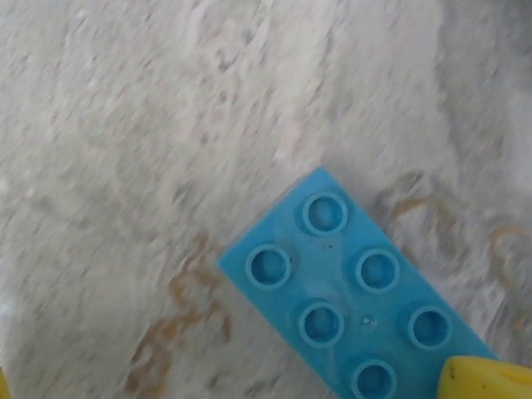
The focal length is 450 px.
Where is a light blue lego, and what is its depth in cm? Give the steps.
Position in the image: (316, 266)
Endpoints: (267, 213), (436, 396)
Apparent size = √((436 - 267)² + (396 - 213)²) = 249 px
Real size ≈ 5.5 cm
Depth = focal length × real size / apparent size = 450 × 5.5 / 249 = 9.9 cm
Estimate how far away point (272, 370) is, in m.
0.12
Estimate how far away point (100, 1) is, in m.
0.12
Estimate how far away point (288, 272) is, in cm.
9.8
